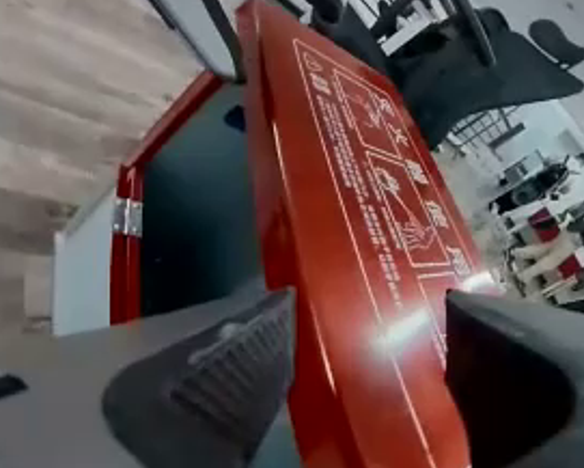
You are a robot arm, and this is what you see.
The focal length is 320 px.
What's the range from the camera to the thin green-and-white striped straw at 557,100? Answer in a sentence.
The camera can't see the thin green-and-white striped straw from here.
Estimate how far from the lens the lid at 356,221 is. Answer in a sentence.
Its depth is about 17.1 cm.
